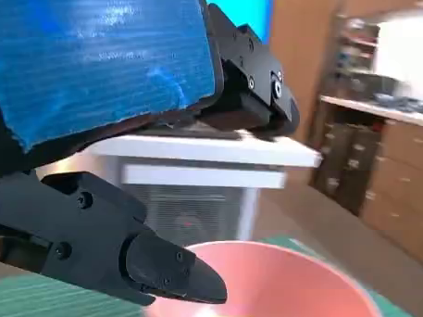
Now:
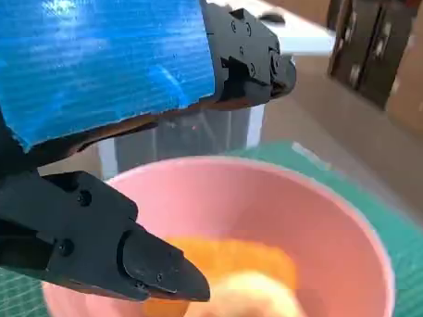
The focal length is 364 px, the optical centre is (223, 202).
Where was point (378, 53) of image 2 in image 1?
[351, 168]
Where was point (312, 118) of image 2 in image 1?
[294, 221]
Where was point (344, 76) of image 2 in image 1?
[322, 186]
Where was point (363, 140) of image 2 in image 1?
[342, 244]
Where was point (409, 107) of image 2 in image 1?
[382, 215]
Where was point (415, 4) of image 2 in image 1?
[378, 128]
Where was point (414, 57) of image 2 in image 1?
[382, 172]
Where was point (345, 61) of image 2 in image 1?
[322, 173]
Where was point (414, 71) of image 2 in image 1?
[383, 185]
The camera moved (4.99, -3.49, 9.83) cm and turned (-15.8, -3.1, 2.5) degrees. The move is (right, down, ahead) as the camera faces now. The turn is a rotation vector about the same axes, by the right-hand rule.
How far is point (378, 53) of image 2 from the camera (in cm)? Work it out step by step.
Same point in image 1: (351, 168)
Lens distortion: small
Without the rotation = (351, 168) rotated by (15.8, 3.1, -2.5) degrees = (380, 53)
Parallax in x = 380 - 378 = 2 px, too small to triangulate
Depth by eye ≈ 272.4 cm
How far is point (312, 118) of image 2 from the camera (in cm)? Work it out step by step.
Same point in image 1: (294, 221)
Lens distortion: small
Without the rotation = (294, 221) rotated by (15.8, 3.1, -2.5) degrees = (315, 115)
Parallax in x = 315 - 312 = 3 px, too small to triangulate
Depth by eye ≈ 251.4 cm
